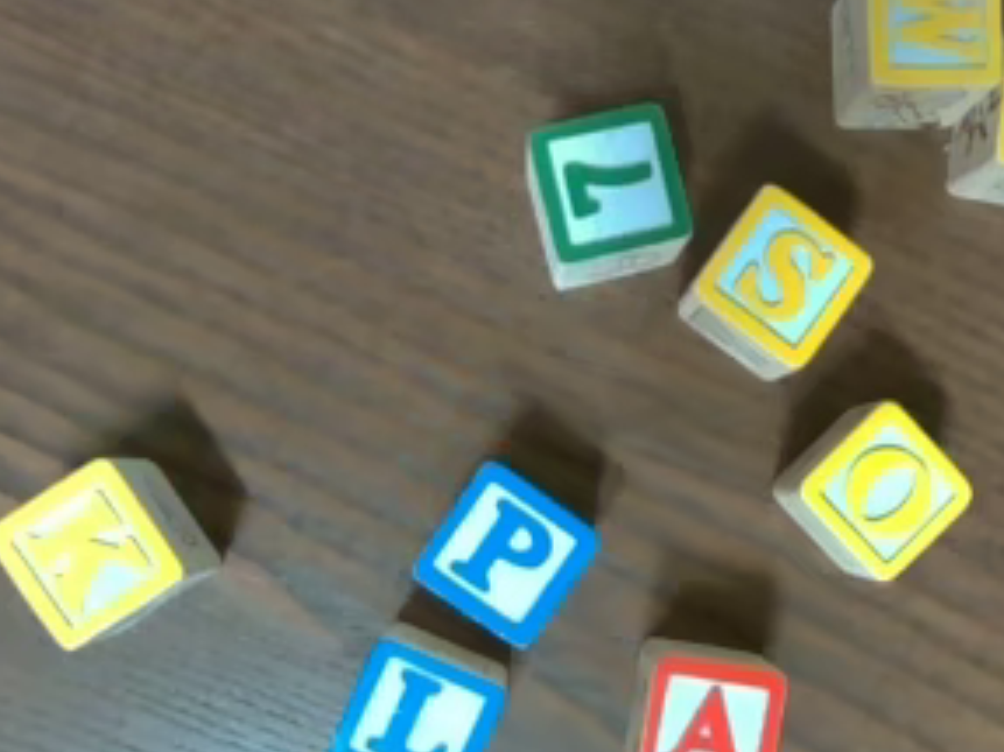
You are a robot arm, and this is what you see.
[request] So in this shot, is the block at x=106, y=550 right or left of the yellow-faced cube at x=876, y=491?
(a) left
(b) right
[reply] a
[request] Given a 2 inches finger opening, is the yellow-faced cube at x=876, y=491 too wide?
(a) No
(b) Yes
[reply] a
